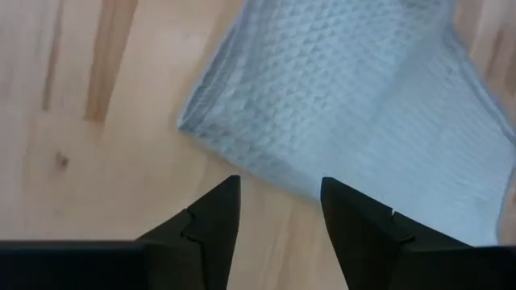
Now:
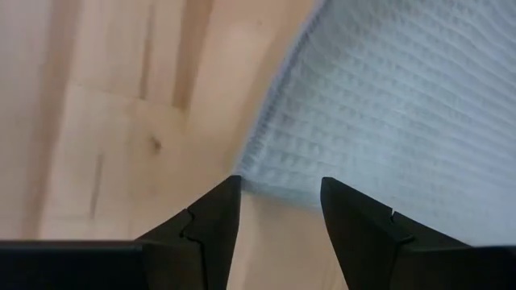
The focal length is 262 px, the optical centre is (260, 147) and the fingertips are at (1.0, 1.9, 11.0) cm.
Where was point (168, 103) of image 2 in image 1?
[79, 116]
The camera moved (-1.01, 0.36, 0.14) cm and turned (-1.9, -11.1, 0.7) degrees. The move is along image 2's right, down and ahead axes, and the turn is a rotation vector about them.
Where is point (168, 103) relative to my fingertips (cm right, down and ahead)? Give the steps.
Same point in image 1: (79, 116)
Lens distortion: small
With the camera's turn undone = (79, 116) rotated by (1.9, 11.1, -0.7) degrees = (145, 112)
Disparity in x = 145 - 168 = -23 px
Pixels from centre = 145 - 260 = -115 px
Depth = (focal length * move right - pixels from centre * move ahead) / disparity = (262 * (-1.01) - (-115) * 0.14) / (-23) = (-264.62 - (-16.1)) / (-23) = -248.52 / (-23) = 10.8 cm
Right of the camera = (x - centre x) * depth / focal length = (168 - 260) * 10.8 / 262 = -3.8 cm
Down from the camera = (y - centre y) * depth / focal length = (103 - 147) * 10.8 / 262 = -1.8 cm
Offset = (right, down, depth) - fingertips = (-3.8, -1.8, 10.8) - (1.0, 1.9, 11.0) = (-4.8, -3.7, -0.2) cm
Between the fingers? no
